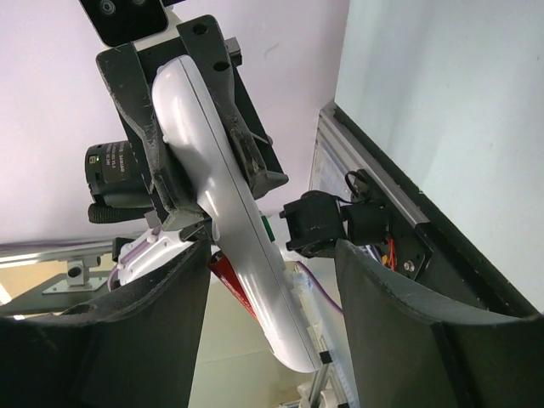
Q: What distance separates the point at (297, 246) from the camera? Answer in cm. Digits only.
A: 42.9
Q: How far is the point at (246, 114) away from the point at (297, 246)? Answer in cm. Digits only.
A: 27.2
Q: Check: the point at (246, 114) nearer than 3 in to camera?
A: no
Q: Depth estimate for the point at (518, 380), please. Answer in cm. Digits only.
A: 4.2
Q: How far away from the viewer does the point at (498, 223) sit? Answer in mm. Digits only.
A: 308
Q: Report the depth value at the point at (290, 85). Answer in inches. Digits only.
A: 25.4
